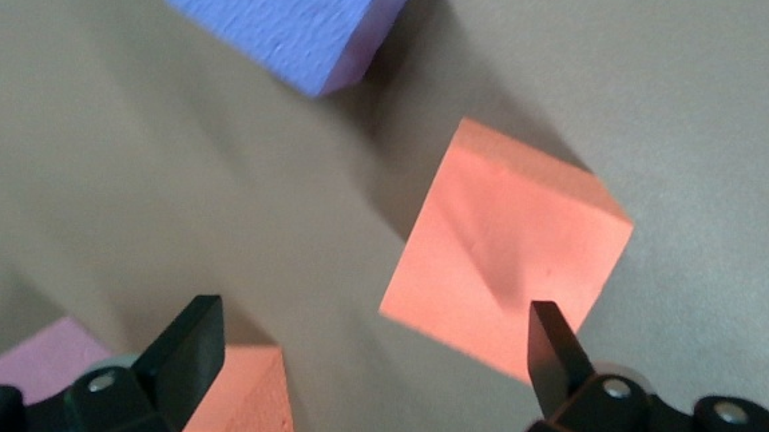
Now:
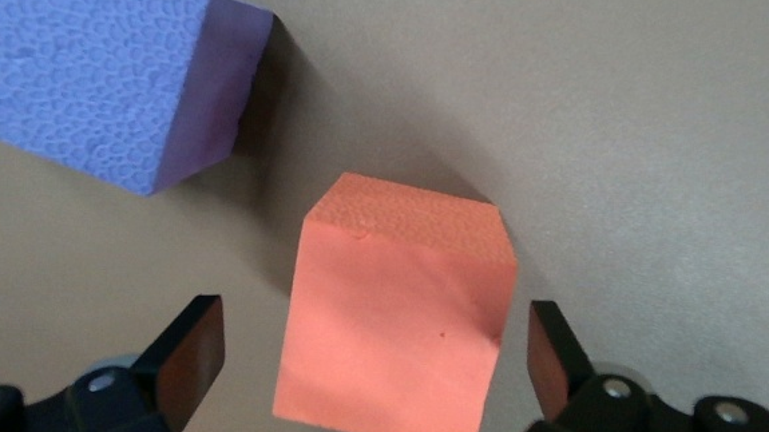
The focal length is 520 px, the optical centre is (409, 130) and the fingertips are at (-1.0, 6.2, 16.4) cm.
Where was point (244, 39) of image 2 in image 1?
out of view
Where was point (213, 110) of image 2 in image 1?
[372, 34]
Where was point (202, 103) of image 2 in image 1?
[370, 25]
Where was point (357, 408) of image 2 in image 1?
[458, 321]
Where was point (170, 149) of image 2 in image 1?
[341, 60]
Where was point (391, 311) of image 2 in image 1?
[507, 243]
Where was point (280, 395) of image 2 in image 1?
[390, 293]
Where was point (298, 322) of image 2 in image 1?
[421, 234]
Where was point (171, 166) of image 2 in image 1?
[335, 76]
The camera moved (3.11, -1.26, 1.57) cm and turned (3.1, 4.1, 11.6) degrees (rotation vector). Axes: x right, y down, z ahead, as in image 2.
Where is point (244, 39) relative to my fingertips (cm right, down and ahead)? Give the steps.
Match in image 1: out of view, so can't triangulate
Depth ≈ 17.0 cm
Right of the camera = (x - centre x) × depth / focal length = (244 - 409) × 17.0 / 520 = -5.4 cm
Down from the camera = (y - centre y) × depth / focal length = (39 - 130) × 17.0 / 520 = -3.0 cm
Offset = (right, down, depth) - fingertips = (-5.4, -3.0, 17.0) - (-1.0, 6.2, 16.4) = (-4.4, -9.2, 0.6) cm
Is that point where the fingertips would close? no
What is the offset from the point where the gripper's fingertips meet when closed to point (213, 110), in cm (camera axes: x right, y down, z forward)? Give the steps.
Match in image 1: (372, 34)
Lens distortion: small
With the camera's turn undone = (372, 34) rotated by (-3.1, -4.1, -11.6) degrees = (319, 75)
Shift in x = 319 - 213 = 106 px
Pixels from centre = 319 - 409 = -90 px
Depth = (focal length × move right - pixels from centre × move ahead) / shift = (520 × 3.11 - (-90) × 1.57) / 106 = (1617.2 - (-141.3)) / 106 = 1758.5 / 106 = 16.6 cm
Right of the camera = (x - centre x) × depth / focal length = (213 - 409) × 16.6 / 520 = -6.3 cm
Down from the camera = (y - centre y) × depth / focal length = (110 - 130) × 16.6 / 520 = -0.6 cm
Offset = (right, down, depth) - fingertips = (-6.3, -0.6, 16.6) - (-1.0, 6.2, 16.4) = (-5.3, -6.8, 0.2) cm
Is that point where the fingertips would close? no
